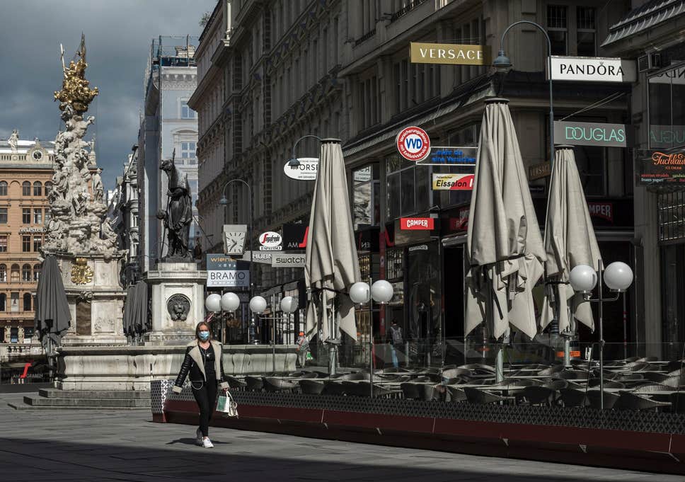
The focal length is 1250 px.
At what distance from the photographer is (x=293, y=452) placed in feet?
50.7

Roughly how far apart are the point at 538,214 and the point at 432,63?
526cm

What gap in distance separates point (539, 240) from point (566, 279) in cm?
440

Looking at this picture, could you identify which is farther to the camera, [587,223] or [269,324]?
[269,324]

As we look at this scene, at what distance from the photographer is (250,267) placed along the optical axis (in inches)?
2149

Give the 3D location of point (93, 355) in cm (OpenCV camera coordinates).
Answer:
(-526, 242, 2641)

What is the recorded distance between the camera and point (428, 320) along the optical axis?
38906 millimetres

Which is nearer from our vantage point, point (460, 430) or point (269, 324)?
point (460, 430)

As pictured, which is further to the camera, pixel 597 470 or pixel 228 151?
pixel 228 151

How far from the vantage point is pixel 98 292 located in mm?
44969

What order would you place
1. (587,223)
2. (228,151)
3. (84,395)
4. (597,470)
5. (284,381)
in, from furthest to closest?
(228,151)
(84,395)
(587,223)
(284,381)
(597,470)

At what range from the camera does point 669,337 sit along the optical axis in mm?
26891

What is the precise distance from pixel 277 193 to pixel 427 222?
25028 mm

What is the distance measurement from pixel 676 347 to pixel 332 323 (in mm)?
9606

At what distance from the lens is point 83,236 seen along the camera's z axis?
45188 millimetres

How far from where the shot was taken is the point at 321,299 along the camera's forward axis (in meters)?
21.1

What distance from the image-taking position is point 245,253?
5022 centimetres

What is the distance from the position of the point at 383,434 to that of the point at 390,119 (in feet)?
87.7

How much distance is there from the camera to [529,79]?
3441 centimetres

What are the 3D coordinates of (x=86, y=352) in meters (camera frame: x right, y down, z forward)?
(-5.41, 2.36, 26.47)

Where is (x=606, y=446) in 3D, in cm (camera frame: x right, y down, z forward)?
(272, 213, 1295)

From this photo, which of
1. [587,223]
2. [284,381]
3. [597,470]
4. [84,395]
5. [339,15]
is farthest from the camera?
[339,15]

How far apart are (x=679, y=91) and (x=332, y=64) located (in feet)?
80.9
